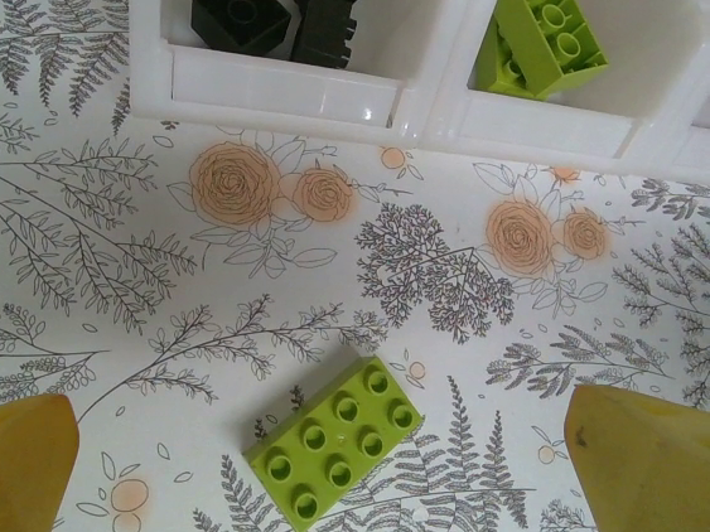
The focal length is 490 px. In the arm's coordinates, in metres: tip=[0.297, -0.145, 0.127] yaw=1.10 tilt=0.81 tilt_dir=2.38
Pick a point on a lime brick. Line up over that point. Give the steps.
Lime brick: at (334, 440)
Going straight down, the gripper lands at: (239, 405)
Offset right in the picture: about 0.033 m
Offset up in the picture: about -0.014 m
Picture right, in the arm's axes = (cos(yaw), sin(yaw)) = (cos(1.10), sin(1.10)) = (0.454, 0.891)
Picture up, in the arm's axes = (-sin(yaw), cos(yaw)) = (-0.891, 0.454)
Move = offset right * picture right + offset up * picture up = 0.033 * (0.454, 0.891) + (-0.014) * (-0.891, 0.454) = (0.027, 0.023) m
Target = tip + move = (0.297, -0.145) + (0.027, 0.023) = (0.324, -0.122) m
Length of the move = sqrt(0.027^2 + 0.023^2) = 0.035 m
Lined up already (within 0.02 m)? 0.035 >= 0.02, so no
